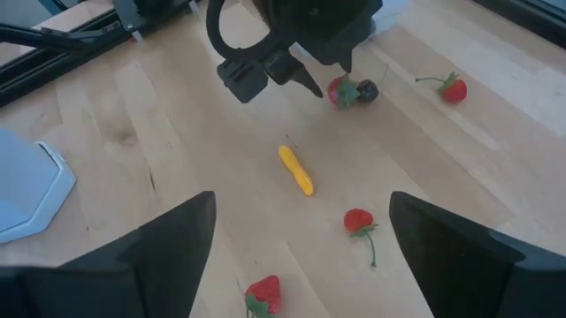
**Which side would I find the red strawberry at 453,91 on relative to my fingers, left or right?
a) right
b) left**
a)

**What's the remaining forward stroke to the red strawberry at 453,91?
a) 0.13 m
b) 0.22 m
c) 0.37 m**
b)

